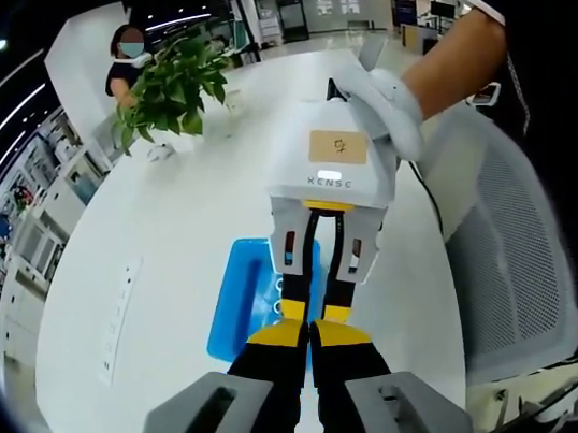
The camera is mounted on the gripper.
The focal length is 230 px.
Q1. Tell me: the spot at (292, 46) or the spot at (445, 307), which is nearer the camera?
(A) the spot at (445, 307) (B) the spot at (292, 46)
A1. (A)

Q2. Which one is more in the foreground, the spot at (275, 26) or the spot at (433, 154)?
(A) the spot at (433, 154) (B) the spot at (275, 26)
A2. (A)

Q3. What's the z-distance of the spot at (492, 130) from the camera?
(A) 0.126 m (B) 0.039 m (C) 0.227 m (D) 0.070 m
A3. (C)

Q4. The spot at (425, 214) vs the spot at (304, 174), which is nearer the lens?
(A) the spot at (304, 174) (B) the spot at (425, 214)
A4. (A)

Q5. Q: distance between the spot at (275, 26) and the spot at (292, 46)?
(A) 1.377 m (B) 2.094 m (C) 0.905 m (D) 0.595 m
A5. (C)

